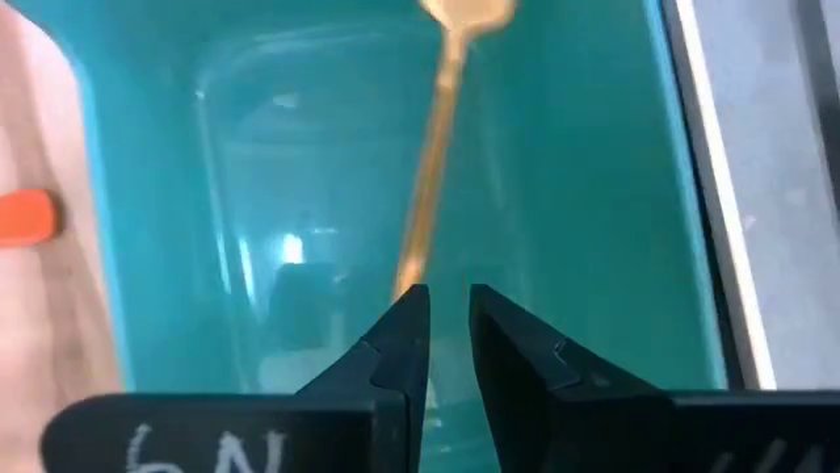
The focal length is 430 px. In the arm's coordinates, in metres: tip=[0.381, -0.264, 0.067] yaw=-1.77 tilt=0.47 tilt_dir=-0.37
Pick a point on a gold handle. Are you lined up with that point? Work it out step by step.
Gold handle: pixel (433, 162)
Spot straight below the gripper: (430, 296)
Error right in the image ≈ 0.001 m
Error up in the image ≈ 0.054 m
Image right, in the arm's axes = (cos(yaw), sin(yaw)) = (cos(-1.77), sin(-1.77)) = (-0.198, -0.980)
Image up, in the arm's axes = (-sin(yaw), cos(yaw)) = (0.980, -0.198)
Move = error right * image right + error up * image up = 0.001 * (-0.198, -0.980) + 0.054 * (0.980, -0.198) = (0.053, -0.012) m
Target = tip + move = (0.381, -0.264) + (0.053, -0.012) = (0.434, -0.276) m
Length of the move = sqrt(0.053^2 + (-0.012)^2) = 0.054 m
Lined up (within 0.02 m)? 0.054 >= 0.02, so no
